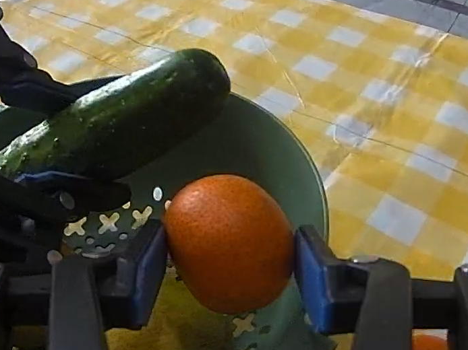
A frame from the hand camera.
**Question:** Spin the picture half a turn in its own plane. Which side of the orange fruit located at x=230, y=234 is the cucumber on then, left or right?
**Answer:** right

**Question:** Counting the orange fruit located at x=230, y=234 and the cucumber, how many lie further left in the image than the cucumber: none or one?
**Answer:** none

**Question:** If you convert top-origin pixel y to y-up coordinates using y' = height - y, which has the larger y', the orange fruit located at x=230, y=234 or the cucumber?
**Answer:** the cucumber

